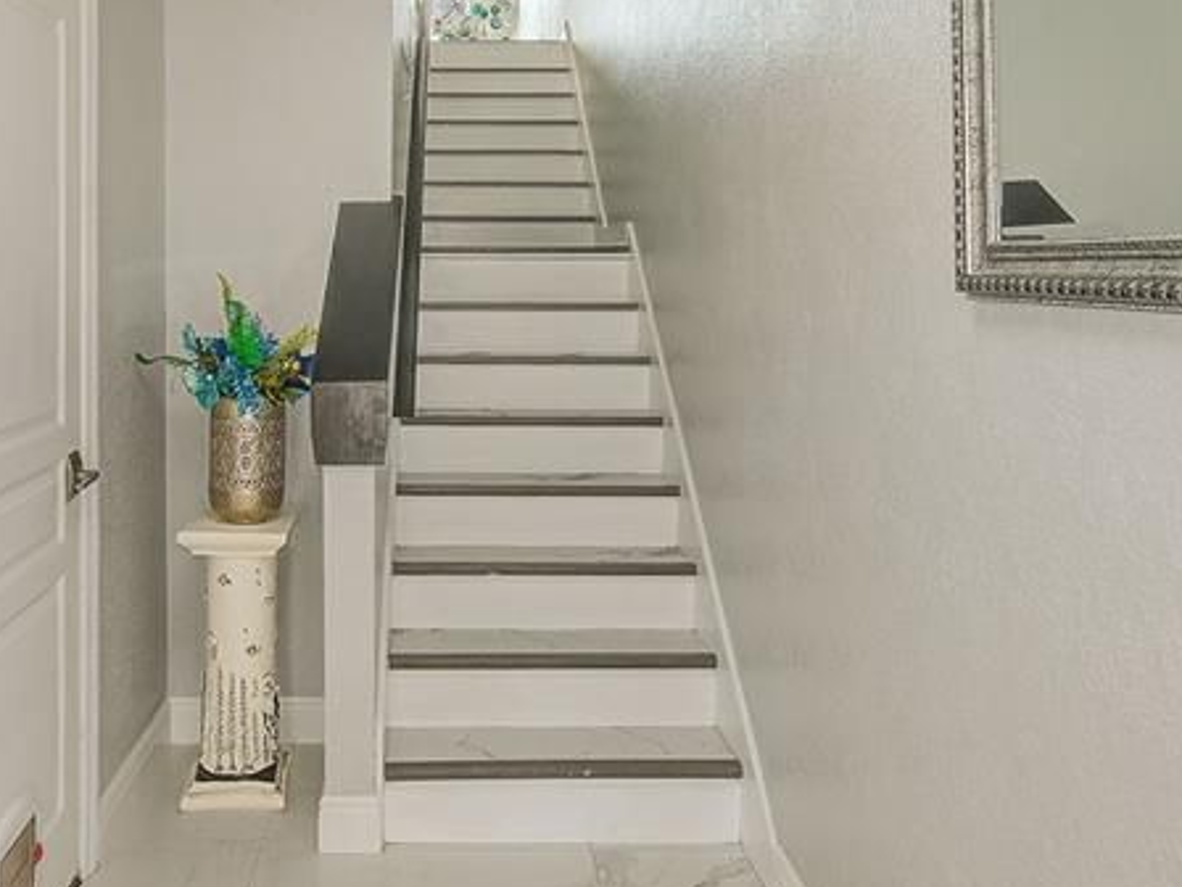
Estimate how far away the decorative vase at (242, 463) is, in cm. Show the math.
Edge pixels: (231, 400), (231, 525)
Real size ≈ 29.6 cm
Size in pixels = 525 − 400 = 125 px
Focal length ≈ 1260 px
Depth = focal length × real size ÷ size in pixels = 1260 × 29.6 ÷ 125 = 298.4 cm
